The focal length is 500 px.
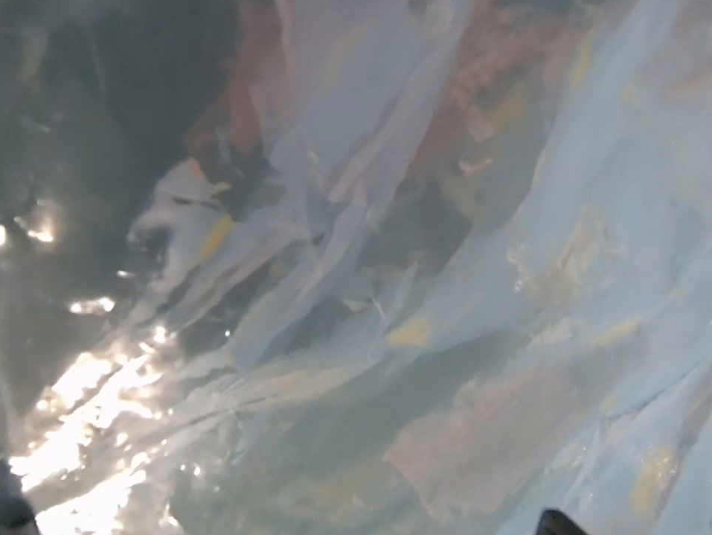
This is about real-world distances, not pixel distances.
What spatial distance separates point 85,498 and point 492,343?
0.104 metres

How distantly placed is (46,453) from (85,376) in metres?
0.015

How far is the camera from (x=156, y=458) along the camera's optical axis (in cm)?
9.7

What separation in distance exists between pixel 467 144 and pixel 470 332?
50mm

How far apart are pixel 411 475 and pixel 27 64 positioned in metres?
0.132

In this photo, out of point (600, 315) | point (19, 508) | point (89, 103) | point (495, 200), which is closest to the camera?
point (89, 103)

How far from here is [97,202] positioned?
70 mm

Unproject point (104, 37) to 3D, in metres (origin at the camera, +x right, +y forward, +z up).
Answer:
(-0.034, 0.062, 0.029)

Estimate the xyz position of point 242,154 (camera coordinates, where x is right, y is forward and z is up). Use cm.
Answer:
(-1.9, 8.0, 1.8)

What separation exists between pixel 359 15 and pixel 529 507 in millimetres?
177

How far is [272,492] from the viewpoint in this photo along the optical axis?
120 mm

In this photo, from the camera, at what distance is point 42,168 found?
6.4 centimetres

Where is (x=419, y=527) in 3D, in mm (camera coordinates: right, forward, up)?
(17, 161, -71)

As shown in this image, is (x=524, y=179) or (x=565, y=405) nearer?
(x=524, y=179)

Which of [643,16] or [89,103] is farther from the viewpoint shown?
[643,16]

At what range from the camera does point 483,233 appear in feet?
0.402

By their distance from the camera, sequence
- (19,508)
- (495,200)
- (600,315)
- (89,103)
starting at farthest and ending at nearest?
(600,315) → (495,200) → (19,508) → (89,103)

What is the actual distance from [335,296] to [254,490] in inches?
1.84

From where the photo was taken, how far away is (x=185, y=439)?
9.9 centimetres

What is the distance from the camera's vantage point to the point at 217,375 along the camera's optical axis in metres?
0.097

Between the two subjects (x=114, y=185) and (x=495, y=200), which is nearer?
(x=114, y=185)

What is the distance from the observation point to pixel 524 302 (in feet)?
0.474

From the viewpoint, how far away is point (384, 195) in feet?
0.330
